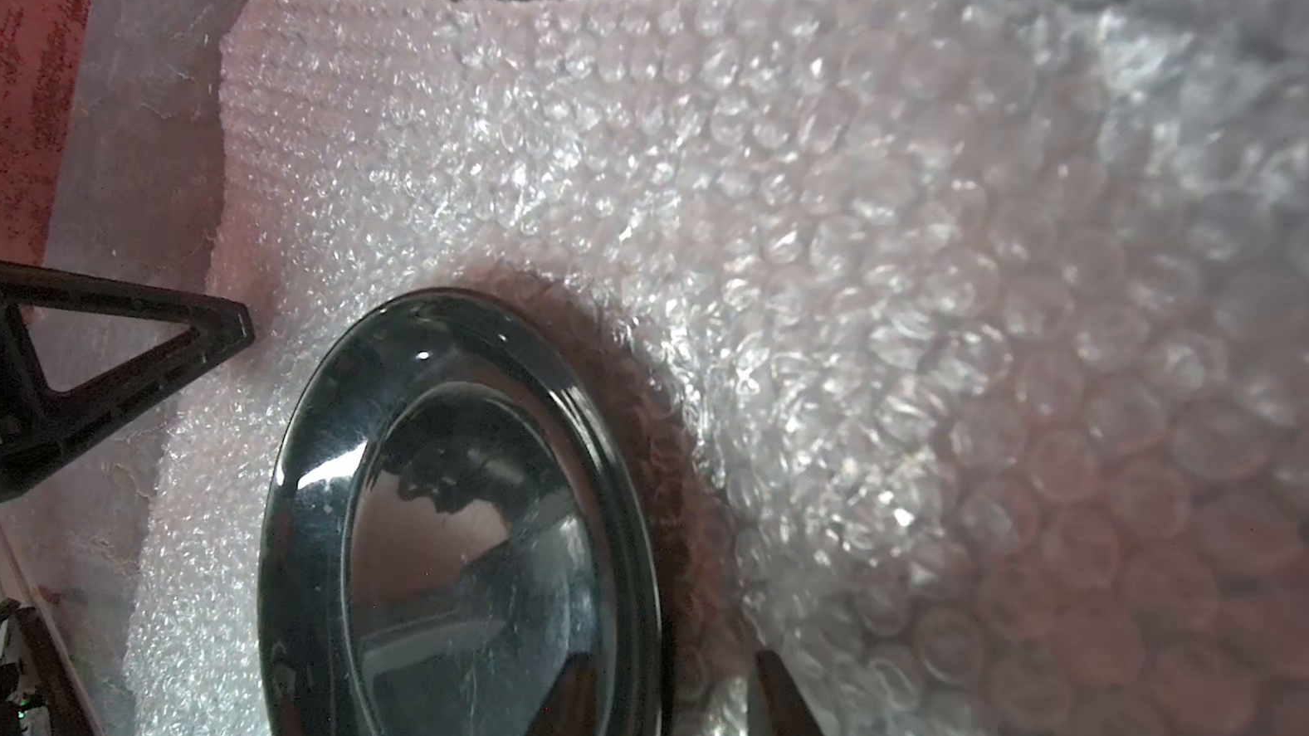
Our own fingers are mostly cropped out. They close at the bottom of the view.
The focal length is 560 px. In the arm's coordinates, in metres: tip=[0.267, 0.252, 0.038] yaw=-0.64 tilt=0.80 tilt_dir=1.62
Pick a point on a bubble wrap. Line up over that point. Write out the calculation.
Bubble wrap: at (1007, 276)
Going straight down, the gripper lands at: (732, 647)
Error right in the picture ~ 0.053 m
Error up in the picture ~ 0.066 m
Picture right, in the arm's axes = (cos(yaw), sin(yaw)) = (cos(-0.64), sin(-0.64)) = (0.802, -0.597)
Picture up, in the arm's axes = (-sin(yaw), cos(yaw)) = (0.597, 0.802)
Move = error right * picture right + error up * picture up = 0.053 * (0.802, -0.597) + 0.066 * (0.597, 0.802) = (0.082, 0.021) m
Goal = tip + move = (0.267, 0.252) + (0.082, 0.021) = (0.349, 0.273) m
Length of the move = sqrt(0.082**2 + 0.021**2) = 0.085 m
Lined up to begin with (within 0.02 m)? 0.085 >= 0.02, so no
